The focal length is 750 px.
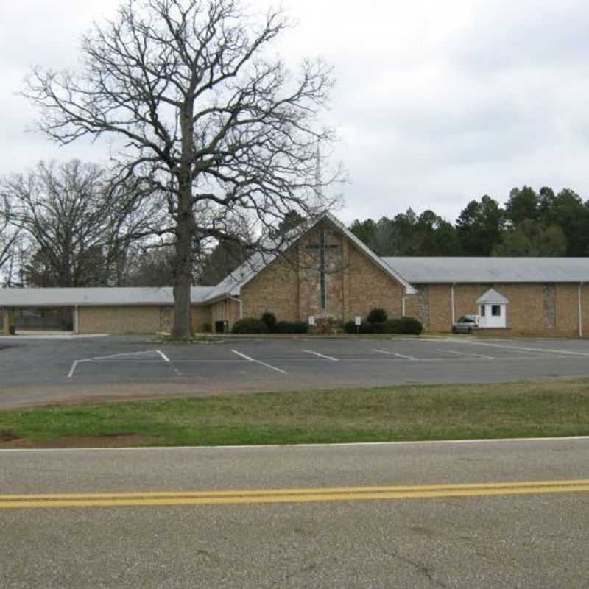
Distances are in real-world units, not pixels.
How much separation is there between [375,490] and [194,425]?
4.95 meters

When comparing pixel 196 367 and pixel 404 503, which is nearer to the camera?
pixel 404 503

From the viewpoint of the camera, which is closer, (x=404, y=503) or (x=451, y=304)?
(x=404, y=503)

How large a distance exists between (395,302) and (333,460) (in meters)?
39.9

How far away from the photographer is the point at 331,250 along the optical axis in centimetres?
4731

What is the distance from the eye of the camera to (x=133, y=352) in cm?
2878

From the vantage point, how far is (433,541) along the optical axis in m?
5.37

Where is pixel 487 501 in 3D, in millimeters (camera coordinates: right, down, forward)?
(1667, 1795, 6492)

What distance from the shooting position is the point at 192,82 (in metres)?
38.3

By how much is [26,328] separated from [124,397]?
52929mm

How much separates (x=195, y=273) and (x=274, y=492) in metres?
39.3

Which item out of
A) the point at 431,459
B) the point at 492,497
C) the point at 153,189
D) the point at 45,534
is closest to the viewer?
the point at 45,534

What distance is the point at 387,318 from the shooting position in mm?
46781

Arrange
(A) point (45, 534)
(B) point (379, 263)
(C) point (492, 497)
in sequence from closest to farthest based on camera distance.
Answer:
(A) point (45, 534)
(C) point (492, 497)
(B) point (379, 263)

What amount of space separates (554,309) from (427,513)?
50.1 metres

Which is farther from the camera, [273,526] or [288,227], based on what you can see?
[288,227]

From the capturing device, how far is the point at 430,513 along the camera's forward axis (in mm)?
6098

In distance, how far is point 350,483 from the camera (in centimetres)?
721

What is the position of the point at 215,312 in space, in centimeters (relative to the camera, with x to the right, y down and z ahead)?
(-608, 138, 5756)

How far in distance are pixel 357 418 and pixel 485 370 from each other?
9.91 m

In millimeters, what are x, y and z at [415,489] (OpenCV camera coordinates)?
(1124, 1808, 6961)

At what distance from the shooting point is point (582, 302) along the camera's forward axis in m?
53.6

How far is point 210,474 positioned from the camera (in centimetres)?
766
